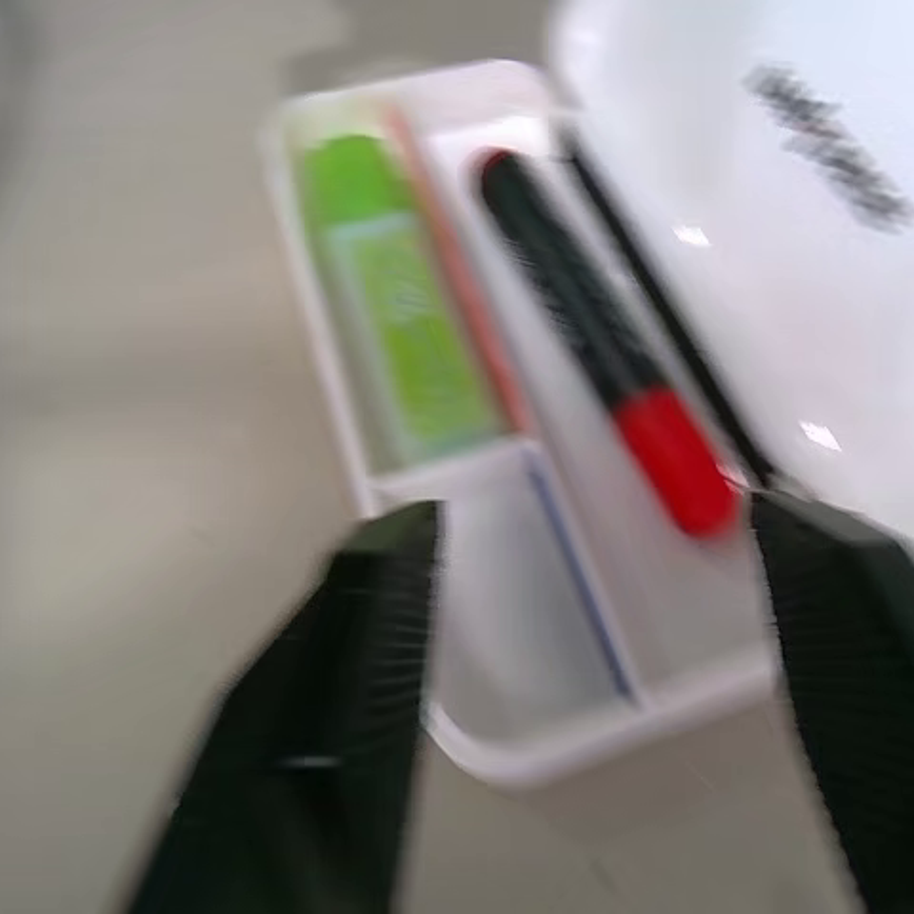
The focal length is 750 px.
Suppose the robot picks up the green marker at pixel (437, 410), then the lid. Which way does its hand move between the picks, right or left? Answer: Right.
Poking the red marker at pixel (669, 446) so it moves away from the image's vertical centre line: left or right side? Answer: Left.
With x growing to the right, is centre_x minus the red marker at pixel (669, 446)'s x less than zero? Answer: Yes.
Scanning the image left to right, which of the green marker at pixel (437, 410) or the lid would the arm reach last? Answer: The lid.
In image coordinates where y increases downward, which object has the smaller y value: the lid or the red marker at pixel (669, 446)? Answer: The lid.
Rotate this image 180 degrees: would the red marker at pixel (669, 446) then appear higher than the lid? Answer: Yes.
